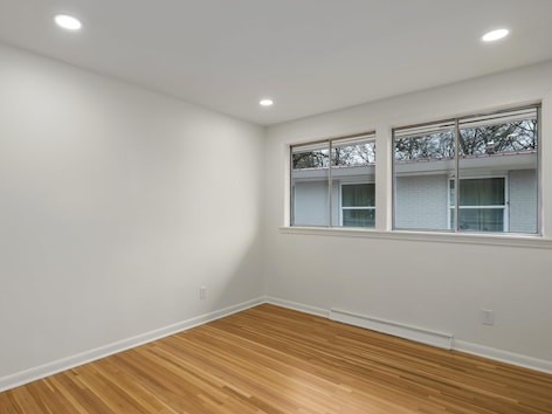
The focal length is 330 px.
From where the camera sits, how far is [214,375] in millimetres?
2613

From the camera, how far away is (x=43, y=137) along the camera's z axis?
251 centimetres

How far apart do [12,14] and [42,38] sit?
0.29m

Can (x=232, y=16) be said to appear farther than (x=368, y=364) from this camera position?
No

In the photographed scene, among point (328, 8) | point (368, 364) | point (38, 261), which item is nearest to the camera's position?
point (328, 8)

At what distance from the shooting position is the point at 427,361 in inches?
119

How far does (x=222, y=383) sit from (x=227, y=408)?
0.34m

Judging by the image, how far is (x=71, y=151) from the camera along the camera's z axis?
106 inches

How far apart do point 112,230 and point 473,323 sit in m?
3.49

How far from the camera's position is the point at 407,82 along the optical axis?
10.9 feet

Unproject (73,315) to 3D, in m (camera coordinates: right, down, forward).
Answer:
(-1.75, 0.93, 2.67)

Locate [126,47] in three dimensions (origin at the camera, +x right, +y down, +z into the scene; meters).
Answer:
(-1.15, -1.22, 2.44)

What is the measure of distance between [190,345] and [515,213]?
333 centimetres

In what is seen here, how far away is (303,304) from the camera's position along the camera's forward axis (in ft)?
14.5

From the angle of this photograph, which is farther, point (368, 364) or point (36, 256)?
point (368, 364)

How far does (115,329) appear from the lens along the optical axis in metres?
2.97

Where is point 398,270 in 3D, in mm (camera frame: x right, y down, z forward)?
(1302, 694, 3672)

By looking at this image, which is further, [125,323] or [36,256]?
[125,323]

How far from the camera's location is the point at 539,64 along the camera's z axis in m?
3.00

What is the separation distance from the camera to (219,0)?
6.41 feet

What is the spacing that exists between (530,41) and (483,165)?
1.16 meters

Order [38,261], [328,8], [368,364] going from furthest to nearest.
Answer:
[368,364]
[38,261]
[328,8]

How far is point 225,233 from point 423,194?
2.35 metres
